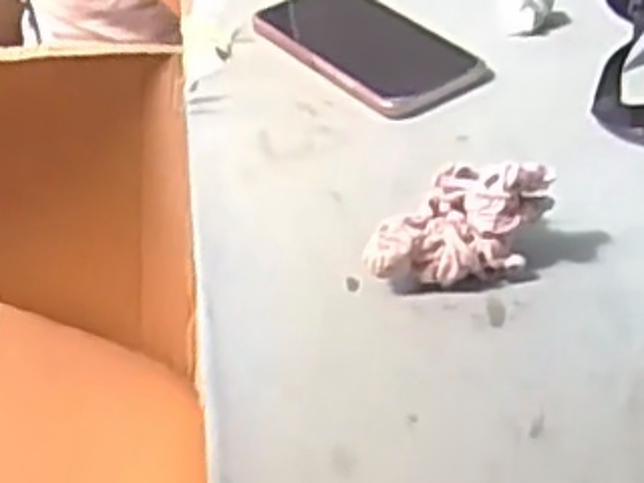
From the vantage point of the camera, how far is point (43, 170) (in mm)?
1028

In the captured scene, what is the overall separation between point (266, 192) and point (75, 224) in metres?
0.430

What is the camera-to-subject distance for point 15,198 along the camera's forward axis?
1.049 meters

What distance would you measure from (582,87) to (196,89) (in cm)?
25.2

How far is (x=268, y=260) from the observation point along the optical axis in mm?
636

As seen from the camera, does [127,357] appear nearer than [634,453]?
No

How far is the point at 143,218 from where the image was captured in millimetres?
1075

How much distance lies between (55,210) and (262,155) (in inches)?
15.83

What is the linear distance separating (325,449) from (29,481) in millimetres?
740

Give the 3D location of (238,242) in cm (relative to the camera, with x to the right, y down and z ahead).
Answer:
(-4.7, 0.0, 66.1)

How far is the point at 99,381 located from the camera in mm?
1148

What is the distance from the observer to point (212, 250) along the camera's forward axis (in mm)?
663

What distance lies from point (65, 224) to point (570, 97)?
0.530 metres

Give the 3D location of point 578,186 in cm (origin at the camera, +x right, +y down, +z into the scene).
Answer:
(14.4, -3.1, 65.6)

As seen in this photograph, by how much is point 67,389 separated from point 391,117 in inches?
21.83

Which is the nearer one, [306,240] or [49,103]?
[306,240]

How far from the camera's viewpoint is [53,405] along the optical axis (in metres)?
1.152

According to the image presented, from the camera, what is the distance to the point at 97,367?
1.141m

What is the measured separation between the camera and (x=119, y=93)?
38.04 inches

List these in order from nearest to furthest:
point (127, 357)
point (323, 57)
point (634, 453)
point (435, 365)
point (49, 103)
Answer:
1. point (634, 453)
2. point (435, 365)
3. point (323, 57)
4. point (49, 103)
5. point (127, 357)

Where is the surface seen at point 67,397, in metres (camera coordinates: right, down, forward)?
(-0.248, 0.152, 1.150)

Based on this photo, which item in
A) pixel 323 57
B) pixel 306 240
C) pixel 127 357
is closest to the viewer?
pixel 306 240

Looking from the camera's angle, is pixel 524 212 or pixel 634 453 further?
pixel 524 212
